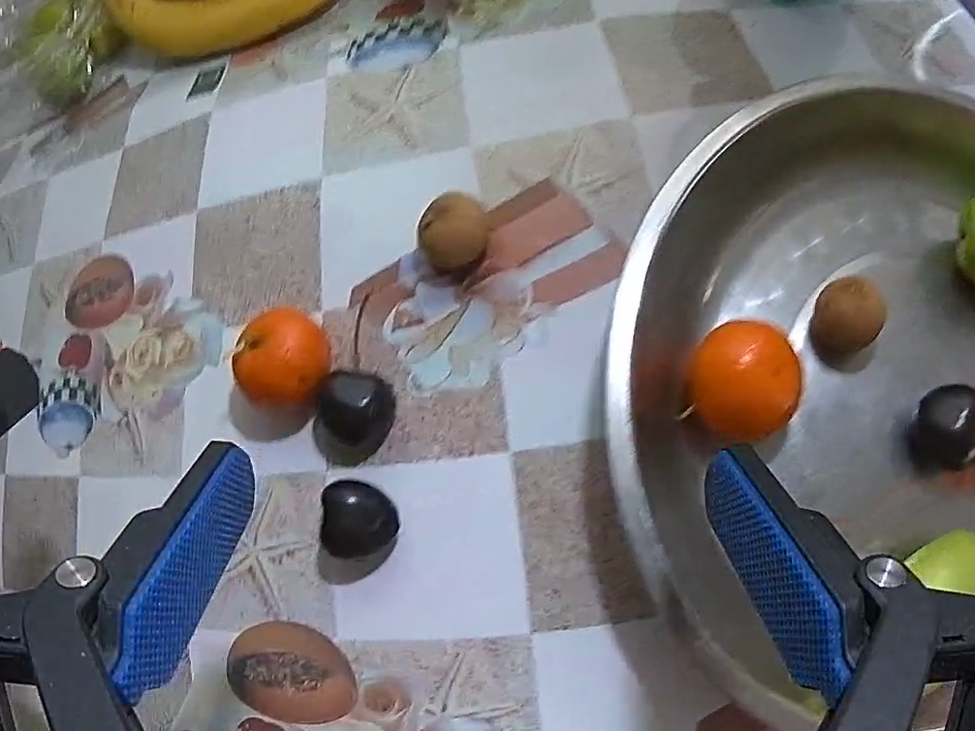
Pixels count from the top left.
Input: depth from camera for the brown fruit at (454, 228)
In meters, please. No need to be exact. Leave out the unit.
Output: 0.20
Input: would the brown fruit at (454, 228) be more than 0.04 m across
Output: No
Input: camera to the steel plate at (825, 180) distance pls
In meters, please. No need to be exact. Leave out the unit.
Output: 0.19
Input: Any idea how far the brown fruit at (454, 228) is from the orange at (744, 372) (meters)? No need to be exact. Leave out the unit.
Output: 0.10
